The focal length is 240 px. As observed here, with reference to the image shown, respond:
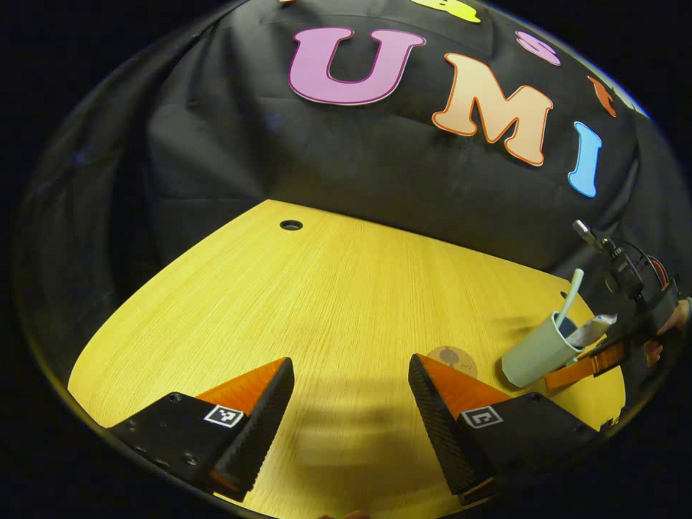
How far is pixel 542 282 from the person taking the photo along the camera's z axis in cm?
52.7

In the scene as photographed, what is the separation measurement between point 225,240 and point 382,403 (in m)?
0.41

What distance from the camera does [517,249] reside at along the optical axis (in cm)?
57.1

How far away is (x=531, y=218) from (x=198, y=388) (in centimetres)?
82.6

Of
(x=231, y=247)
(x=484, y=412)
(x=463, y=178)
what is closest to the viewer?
(x=484, y=412)

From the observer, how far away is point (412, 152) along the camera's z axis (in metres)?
0.48

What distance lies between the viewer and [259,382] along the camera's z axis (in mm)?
104

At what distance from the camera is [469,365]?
0.867ft

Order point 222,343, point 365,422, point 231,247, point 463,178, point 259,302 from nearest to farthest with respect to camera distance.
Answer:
point 365,422, point 222,343, point 259,302, point 231,247, point 463,178

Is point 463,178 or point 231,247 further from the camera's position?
point 463,178

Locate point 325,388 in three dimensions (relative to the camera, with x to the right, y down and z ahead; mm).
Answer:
(-24, 158, 213)

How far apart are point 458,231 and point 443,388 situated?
1.900ft

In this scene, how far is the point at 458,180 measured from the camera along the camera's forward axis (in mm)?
499

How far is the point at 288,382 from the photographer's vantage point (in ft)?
0.41

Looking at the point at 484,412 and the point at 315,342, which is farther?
the point at 315,342

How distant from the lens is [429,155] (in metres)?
0.48

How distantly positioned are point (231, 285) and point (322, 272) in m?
0.15

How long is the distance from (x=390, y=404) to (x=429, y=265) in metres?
0.35

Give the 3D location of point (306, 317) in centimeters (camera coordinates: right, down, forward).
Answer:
(-5.3, 8.8, 29.8)

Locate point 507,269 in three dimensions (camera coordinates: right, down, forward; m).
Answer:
(0.464, 0.028, 0.549)

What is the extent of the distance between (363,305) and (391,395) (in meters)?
0.16

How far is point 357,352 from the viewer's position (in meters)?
0.26

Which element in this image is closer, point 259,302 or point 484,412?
point 484,412
